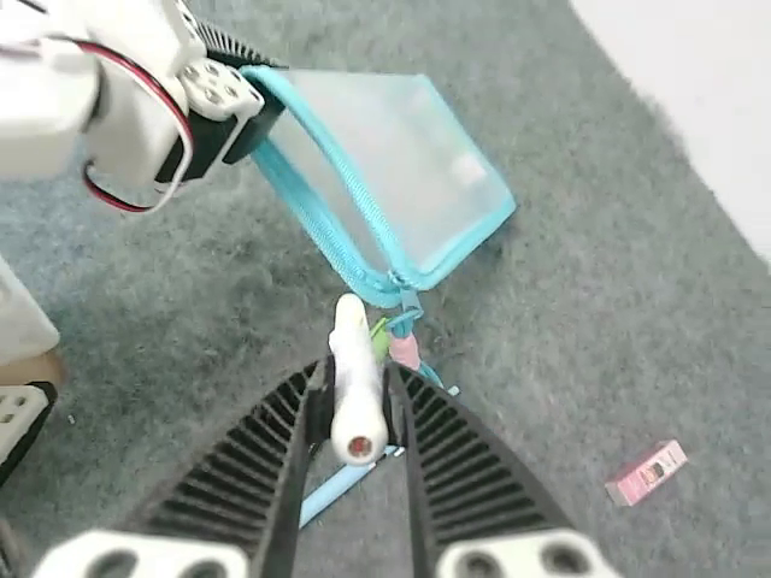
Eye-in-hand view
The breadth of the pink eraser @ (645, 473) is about 2.0 centimetres.
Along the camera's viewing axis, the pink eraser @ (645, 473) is 37.1 centimetres out.
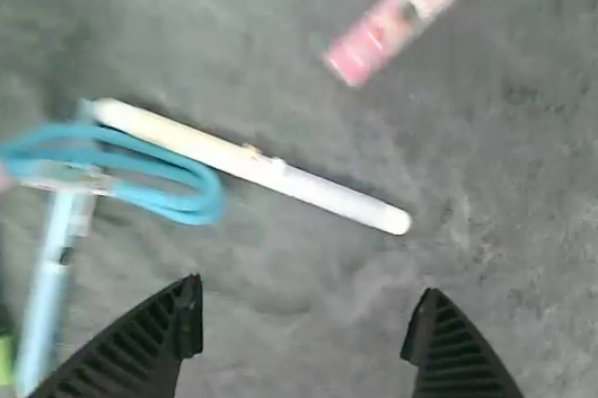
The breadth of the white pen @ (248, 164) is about 1.5 centimetres.
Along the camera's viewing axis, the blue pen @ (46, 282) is 23.1 centimetres out.
